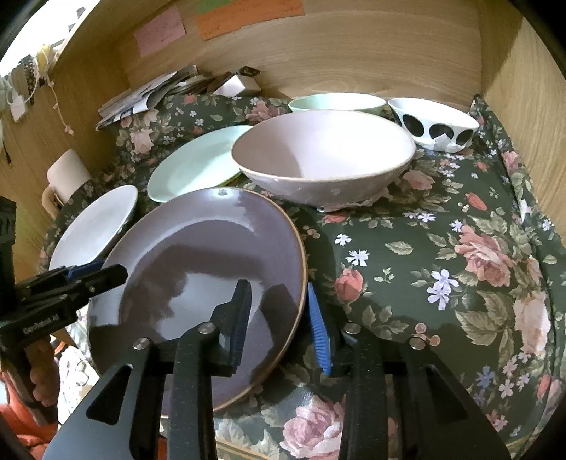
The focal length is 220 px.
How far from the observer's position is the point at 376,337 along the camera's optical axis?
0.224 ft

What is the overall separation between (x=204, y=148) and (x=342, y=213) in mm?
269

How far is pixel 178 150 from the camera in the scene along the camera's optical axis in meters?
0.33

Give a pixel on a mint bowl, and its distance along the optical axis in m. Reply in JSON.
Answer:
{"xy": [336, 103], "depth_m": 0.317}

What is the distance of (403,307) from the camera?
4.18 inches

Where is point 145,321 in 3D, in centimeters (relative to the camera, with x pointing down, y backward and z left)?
(6.8, -14.0, 10.3)

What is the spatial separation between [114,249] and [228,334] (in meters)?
0.18

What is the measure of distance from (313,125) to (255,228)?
14.4 centimetres

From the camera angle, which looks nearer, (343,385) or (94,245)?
(343,385)

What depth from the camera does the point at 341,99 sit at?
313mm

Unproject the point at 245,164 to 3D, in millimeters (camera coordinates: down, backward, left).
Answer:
(-58, -173, 25)

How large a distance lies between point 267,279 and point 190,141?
0.32m

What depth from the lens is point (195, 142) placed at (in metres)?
0.34

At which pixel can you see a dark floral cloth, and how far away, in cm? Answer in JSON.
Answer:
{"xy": [442, 248], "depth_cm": 12.5}

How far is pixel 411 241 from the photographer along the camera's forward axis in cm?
13.7

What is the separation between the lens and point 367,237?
0.15 meters

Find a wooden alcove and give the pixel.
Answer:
(354, 46)

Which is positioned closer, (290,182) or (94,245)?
(290,182)

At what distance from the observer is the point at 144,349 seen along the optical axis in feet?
0.20

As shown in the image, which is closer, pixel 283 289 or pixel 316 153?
pixel 283 289

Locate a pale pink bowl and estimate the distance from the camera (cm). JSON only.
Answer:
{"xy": [322, 156], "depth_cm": 22.4}
